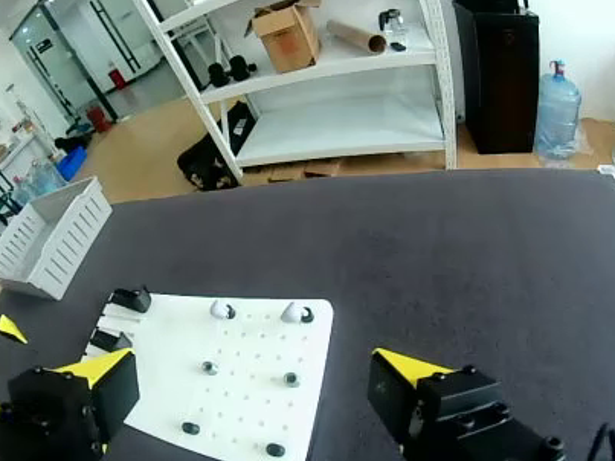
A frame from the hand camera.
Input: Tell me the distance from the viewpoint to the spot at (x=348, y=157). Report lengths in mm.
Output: Around 1689 millimetres.
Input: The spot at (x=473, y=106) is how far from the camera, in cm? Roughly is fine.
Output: Its depth is about 139 centimetres.
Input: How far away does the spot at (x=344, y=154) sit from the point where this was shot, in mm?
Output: Approximately 1525 millimetres.
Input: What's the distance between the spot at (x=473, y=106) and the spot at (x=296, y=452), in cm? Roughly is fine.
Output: ~166 centimetres
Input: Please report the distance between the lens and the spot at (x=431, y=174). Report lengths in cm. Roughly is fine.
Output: The depth is 37 centimetres.
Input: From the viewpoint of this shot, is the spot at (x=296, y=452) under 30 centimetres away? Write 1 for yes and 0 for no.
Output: 1
